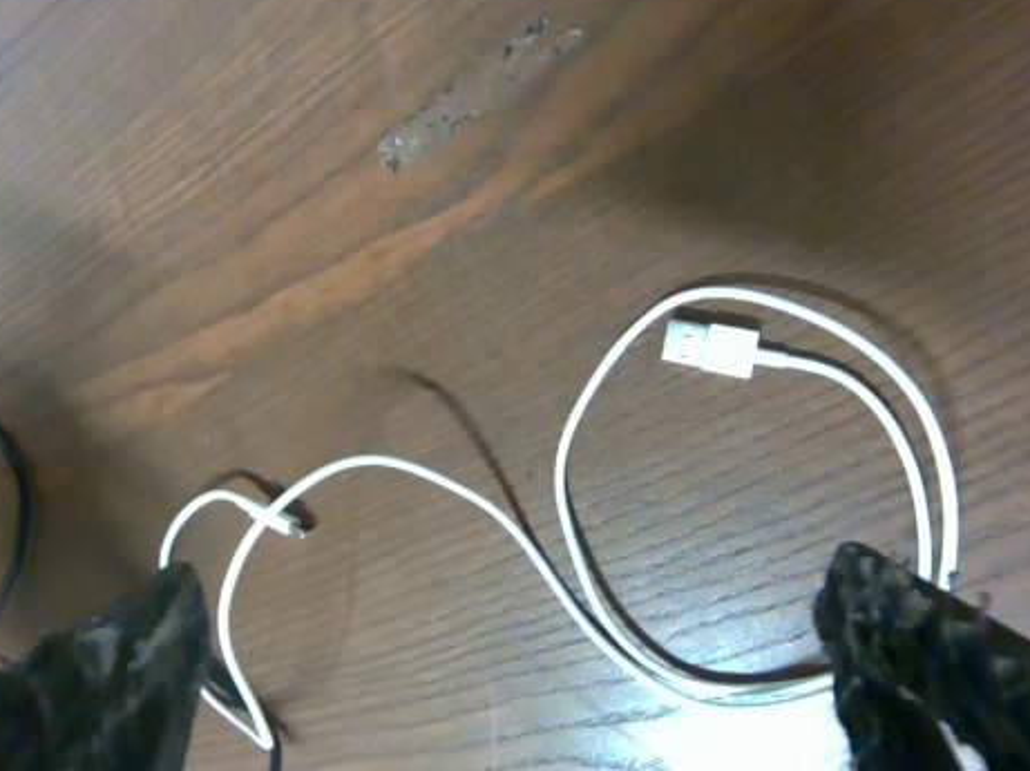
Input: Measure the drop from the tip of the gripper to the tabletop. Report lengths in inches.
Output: The drop is 5.2 inches.
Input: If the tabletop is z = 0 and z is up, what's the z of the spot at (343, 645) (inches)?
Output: It's 0.0 inches up.
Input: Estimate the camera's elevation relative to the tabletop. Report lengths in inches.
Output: The camera is at 8.6 inches.
